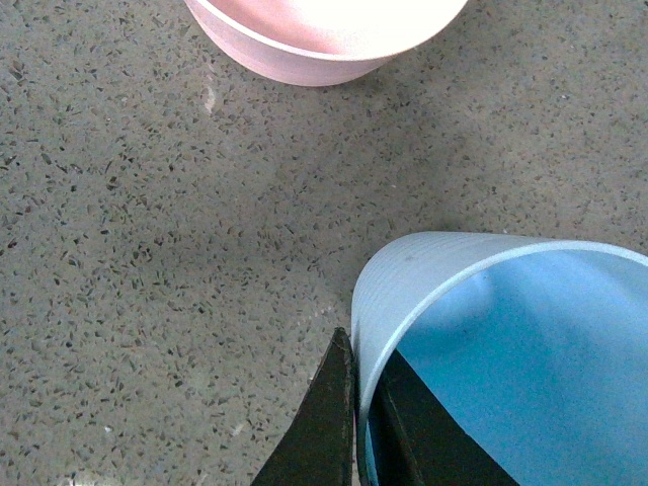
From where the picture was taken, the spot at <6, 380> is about 135mm away.
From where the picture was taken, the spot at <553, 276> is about 121mm away.
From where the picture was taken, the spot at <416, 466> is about 59mm away.
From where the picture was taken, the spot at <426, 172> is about 179mm away.
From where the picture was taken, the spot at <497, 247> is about 76mm away.
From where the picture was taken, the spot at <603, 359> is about 110mm away.
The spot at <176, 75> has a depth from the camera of 157mm.
